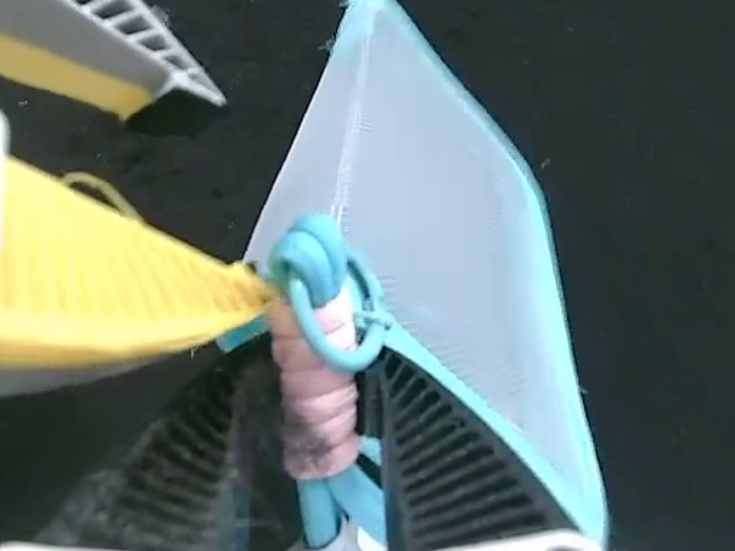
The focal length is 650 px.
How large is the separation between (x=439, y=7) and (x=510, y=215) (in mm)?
119

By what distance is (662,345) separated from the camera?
1.141 ft

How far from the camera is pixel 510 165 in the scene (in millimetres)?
344

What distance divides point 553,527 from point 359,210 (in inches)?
9.40

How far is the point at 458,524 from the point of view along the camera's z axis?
0.283 feet

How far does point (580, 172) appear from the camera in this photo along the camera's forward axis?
0.355 m

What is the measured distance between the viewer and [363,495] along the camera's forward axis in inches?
4.83

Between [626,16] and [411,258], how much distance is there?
207 millimetres

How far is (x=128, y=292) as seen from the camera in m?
0.085

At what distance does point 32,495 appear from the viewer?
0.257 metres

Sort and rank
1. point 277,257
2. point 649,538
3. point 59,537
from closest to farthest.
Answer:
point 59,537 → point 277,257 → point 649,538

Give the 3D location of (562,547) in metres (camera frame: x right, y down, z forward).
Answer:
(0.023, 0.032, 0.079)

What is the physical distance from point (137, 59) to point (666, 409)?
32.0cm

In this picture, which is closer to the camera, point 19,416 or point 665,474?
point 19,416

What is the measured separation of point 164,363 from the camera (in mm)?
280

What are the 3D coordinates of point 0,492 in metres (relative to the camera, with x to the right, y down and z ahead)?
(-0.142, 0.084, 0.254)

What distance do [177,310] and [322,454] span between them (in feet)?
0.136

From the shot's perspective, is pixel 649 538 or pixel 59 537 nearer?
pixel 59 537

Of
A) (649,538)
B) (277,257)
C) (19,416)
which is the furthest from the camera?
(649,538)

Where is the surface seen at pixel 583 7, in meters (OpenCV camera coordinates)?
(0.125, -0.154, 0.376)

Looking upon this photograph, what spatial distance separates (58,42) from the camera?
0.337 ft

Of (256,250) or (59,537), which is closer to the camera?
(59,537)
